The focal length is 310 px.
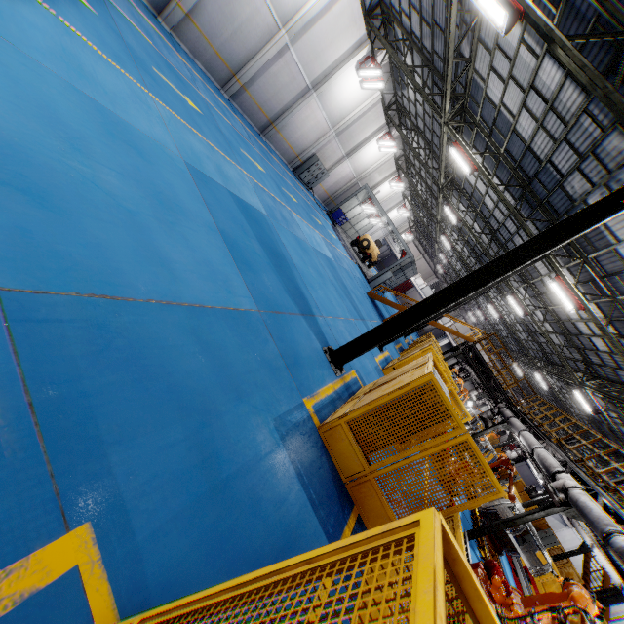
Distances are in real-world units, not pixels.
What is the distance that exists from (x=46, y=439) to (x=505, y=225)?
71.2ft

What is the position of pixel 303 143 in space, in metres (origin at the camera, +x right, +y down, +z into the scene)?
(-0.60, -12.15, 22.53)

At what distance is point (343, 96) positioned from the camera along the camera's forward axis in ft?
66.9

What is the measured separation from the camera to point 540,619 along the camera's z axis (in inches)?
436

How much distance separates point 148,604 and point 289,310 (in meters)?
5.84

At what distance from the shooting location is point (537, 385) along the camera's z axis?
36.4 meters

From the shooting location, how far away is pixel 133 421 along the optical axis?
2811 mm

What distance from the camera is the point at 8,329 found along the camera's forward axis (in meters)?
2.37

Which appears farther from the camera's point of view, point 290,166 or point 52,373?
point 290,166

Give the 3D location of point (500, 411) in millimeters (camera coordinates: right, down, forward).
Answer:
(10062, 5330, 16641)

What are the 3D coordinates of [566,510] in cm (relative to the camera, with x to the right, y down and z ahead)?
(731, 569, 895)

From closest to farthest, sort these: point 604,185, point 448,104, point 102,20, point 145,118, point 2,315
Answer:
point 2,315
point 145,118
point 102,20
point 604,185
point 448,104

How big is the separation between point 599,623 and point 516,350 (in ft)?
88.2

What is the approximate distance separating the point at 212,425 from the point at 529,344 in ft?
109

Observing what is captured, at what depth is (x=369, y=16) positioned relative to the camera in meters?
16.3

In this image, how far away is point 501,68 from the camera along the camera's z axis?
35.6ft

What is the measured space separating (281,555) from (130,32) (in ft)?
41.3

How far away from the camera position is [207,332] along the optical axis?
14.5 ft

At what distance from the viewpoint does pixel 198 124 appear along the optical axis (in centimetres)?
954

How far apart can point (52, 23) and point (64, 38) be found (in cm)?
23

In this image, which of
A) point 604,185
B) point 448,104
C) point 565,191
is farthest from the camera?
point 448,104

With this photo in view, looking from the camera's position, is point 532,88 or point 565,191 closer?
point 532,88

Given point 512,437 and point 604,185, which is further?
point 512,437
